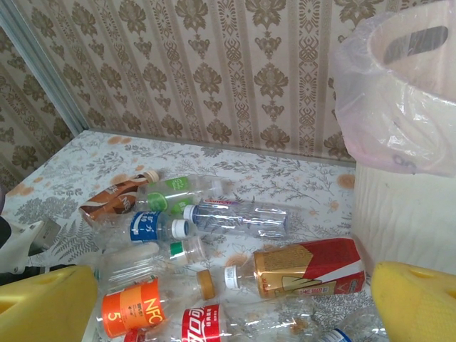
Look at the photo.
Input: To extend this photo's scene beyond the gripper, continuing away from the gold-and-red bottle at (310, 268), should I add canvas on the left or right edge?
Output: left
Input: The orange NFC bottle at (135, 306) should sit in the middle of the final image. Trimming is not allowed, only adding canvas: which side, right or left?
Output: left
Input: The bin at (405, 214) should sit in the middle of the final image. Trimming is not allowed, only adding canvas: which side, right or left?
Output: right
Input: Seen from the wrist camera, if the gripper carried a box over to the gold-and-red bottle at (310, 268), which way would the gripper move, left or right?
Output: right
Input: In a 180-degree rotated copy of this photo, is the gripper to the left of the orange NFC bottle at (135, 306)?
Output: yes
